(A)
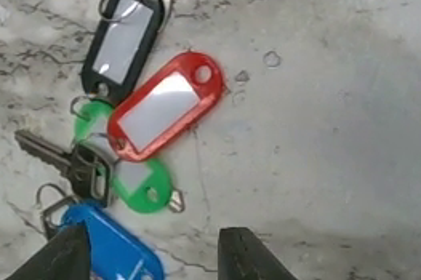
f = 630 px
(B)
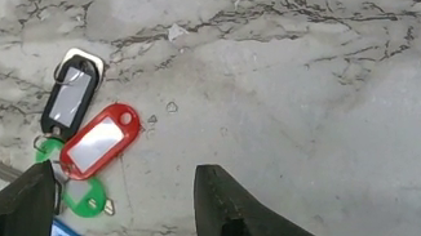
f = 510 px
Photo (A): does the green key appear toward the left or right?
left

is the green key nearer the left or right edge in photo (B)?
left

